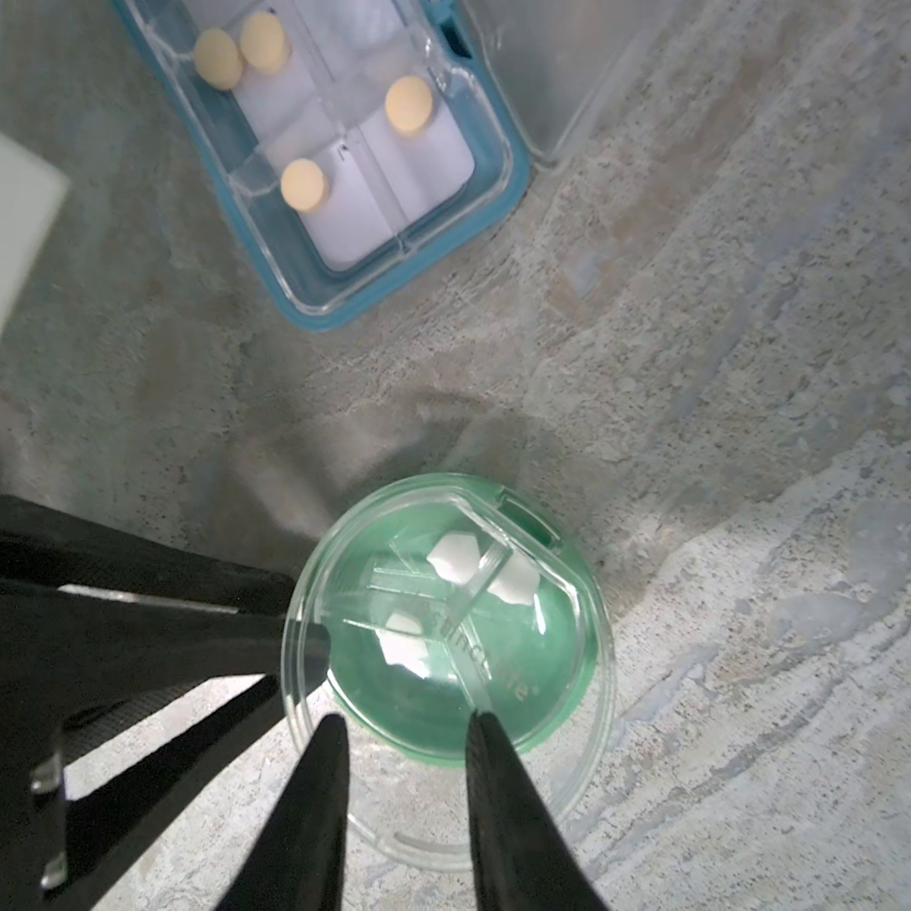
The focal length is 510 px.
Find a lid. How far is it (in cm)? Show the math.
Location: (452, 596)
Opposite edges: (306, 566), (545, 742)
Apparent span = sqrt((545 - 306)^2 + (742 - 566)^2) = 297 px
True span ≈ 7.8 cm
Depth = focal length * true span / apparent span = 510 * 7.8 / 297 = 13.4 cm
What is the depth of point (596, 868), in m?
0.162
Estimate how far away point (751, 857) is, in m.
0.155
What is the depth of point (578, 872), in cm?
6.1
